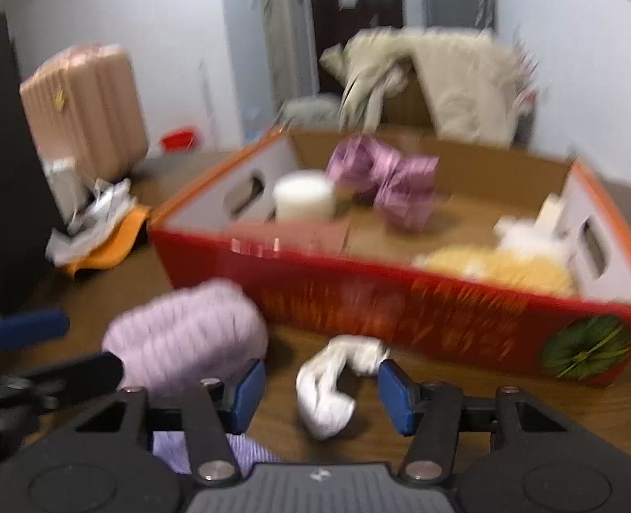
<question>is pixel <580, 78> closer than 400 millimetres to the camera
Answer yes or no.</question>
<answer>No.</answer>
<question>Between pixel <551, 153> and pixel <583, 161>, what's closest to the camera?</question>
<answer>Pixel <583, 161>.</answer>
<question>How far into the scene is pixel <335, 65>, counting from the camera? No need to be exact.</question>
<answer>967 millimetres.</answer>
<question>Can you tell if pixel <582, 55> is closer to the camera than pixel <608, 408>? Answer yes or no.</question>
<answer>No.</answer>
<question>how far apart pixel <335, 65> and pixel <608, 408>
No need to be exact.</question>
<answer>1072 millimetres.</answer>
